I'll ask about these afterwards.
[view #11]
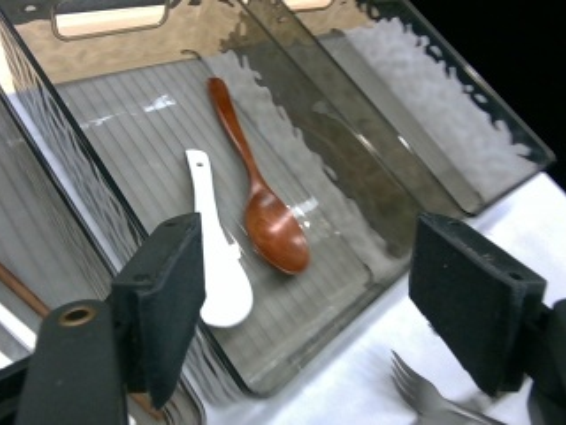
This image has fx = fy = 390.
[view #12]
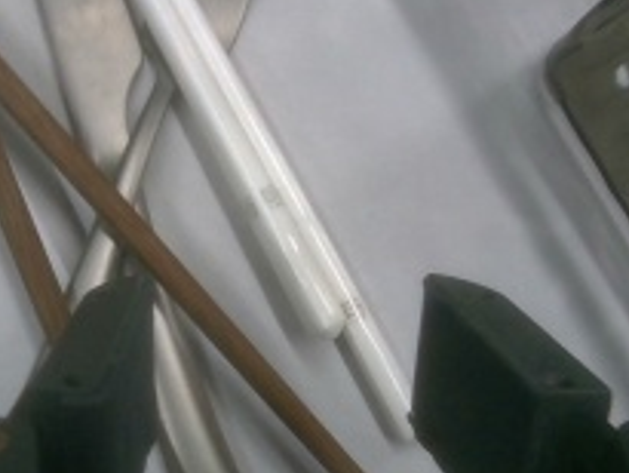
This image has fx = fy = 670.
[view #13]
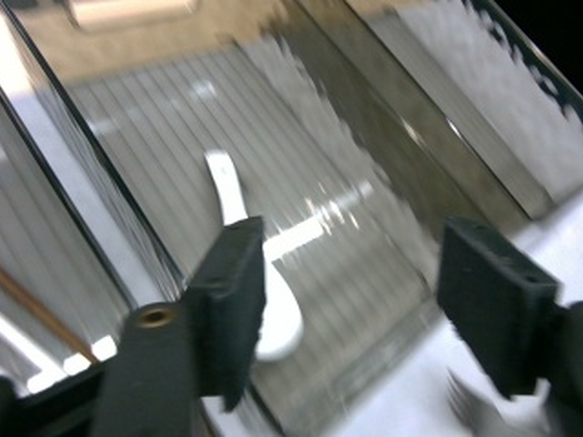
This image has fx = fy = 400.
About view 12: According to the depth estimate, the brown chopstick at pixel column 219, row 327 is 15 cm from the camera.
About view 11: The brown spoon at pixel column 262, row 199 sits 27 cm from the camera.
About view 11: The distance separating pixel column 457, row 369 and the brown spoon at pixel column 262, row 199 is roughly 19 cm.
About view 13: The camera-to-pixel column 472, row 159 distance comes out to 23 cm.
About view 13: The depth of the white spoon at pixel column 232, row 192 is 25 cm.
